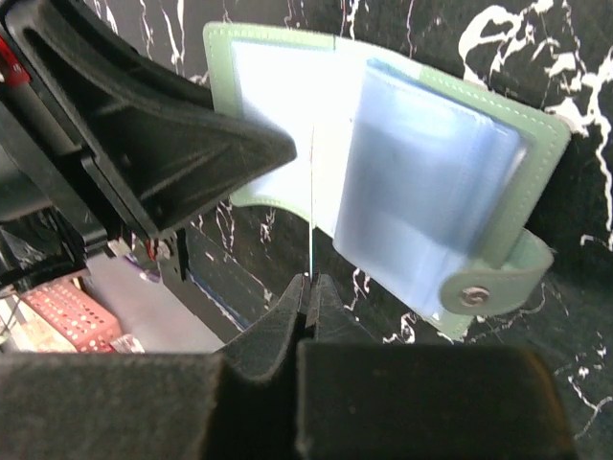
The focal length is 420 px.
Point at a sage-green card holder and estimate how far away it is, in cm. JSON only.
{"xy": [415, 176], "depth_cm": 16.5}
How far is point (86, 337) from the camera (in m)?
0.67
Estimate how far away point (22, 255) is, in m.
0.34
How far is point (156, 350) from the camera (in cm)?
62.2
